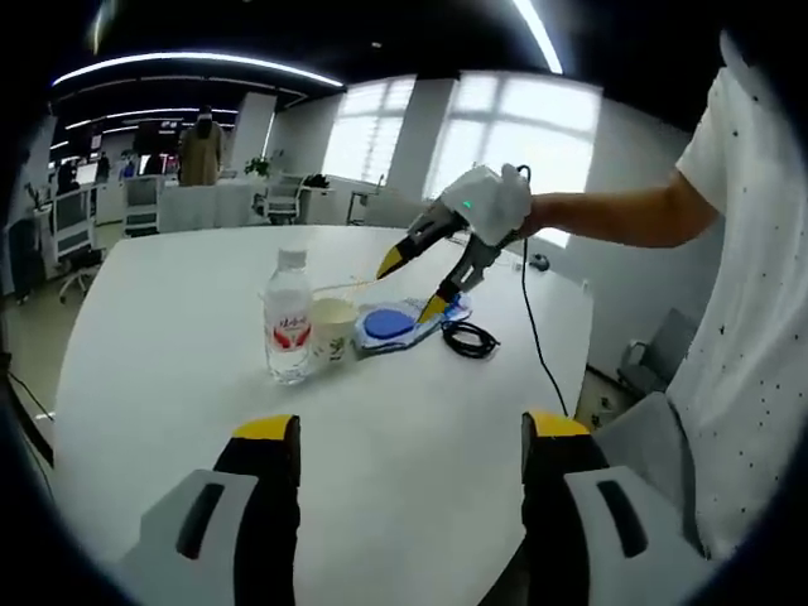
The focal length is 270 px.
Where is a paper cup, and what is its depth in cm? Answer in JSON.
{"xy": [335, 316], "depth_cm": 34.6}
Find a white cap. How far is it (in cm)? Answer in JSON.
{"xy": [291, 259], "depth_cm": 25.1}
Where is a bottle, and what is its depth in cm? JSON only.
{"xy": [287, 296], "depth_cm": 26.1}
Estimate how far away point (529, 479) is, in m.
0.076
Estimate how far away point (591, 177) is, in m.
1.792
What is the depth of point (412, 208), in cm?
193.3
